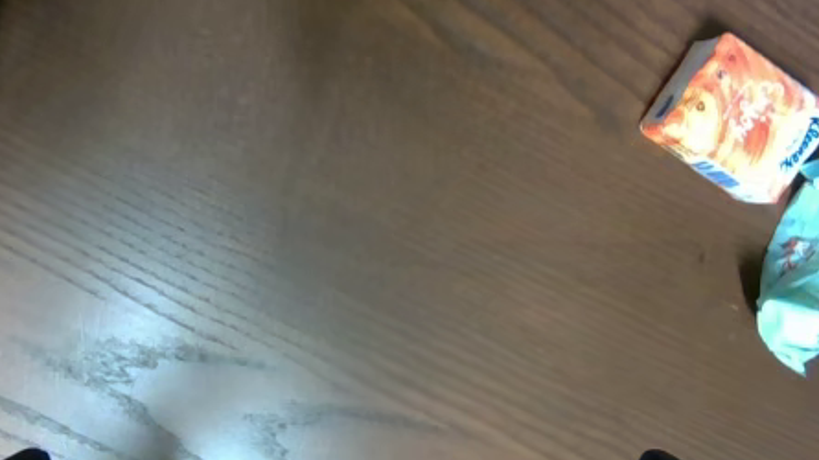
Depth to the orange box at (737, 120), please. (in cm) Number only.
28.0
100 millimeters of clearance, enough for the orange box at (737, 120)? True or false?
true
